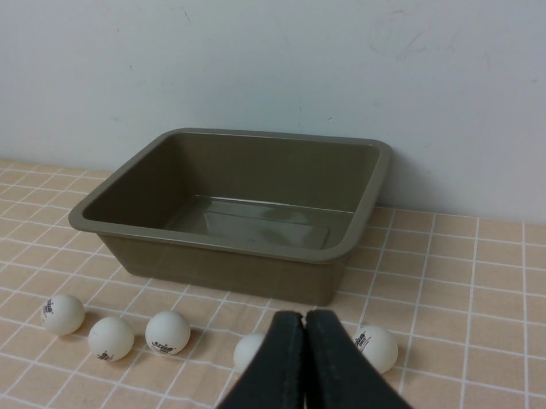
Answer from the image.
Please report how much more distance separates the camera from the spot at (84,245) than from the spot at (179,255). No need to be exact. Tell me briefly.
Around 14 cm, I think.
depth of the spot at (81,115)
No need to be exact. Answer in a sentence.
I'd estimate 80 cm.
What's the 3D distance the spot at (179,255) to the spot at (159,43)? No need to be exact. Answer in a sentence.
They're about 30 cm apart.
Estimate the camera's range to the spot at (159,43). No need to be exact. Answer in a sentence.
I'd say 67 cm.
